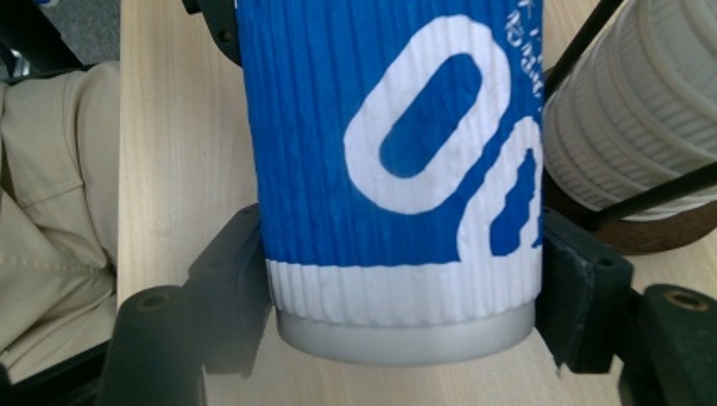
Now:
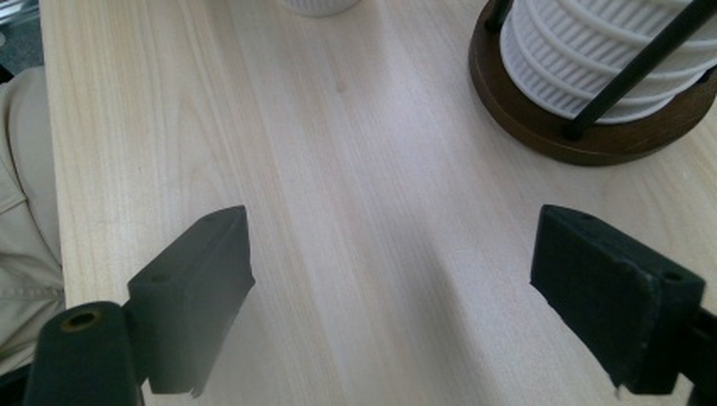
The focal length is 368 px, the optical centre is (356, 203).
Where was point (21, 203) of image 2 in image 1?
[78, 188]
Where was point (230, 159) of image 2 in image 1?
hidden
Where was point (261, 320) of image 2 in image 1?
[285, 346]
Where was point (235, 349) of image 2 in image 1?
[259, 368]
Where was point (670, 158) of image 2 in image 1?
[679, 257]
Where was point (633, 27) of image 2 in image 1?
[658, 161]
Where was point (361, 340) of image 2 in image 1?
[370, 379]
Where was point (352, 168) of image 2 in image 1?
hidden
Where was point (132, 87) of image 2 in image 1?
[195, 110]
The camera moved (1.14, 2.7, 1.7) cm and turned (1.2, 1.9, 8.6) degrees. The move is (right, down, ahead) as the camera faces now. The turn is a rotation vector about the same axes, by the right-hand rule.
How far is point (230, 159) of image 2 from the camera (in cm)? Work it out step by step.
Same point in image 1: hidden, so can't triangulate
Depth ≈ 17.7 cm
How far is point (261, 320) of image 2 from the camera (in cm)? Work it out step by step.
Same point in image 1: (285, 346)
Lens distortion: small
With the camera's turn undone = (285, 346) rotated by (-1.2, -1.9, -8.6) degrees = (295, 366)
Parallax in y = 366 - 320 = 46 px
Pixels from centre = 366 - 203 = 163 px
Depth = (focal length · move down - pixels from centre · move ahead) / parallax = (368 · 2.7 - 163 · 1.7) / 46 = (993.6 - 277.1) / 46 = 716.5 / 46 = 15.6 cm
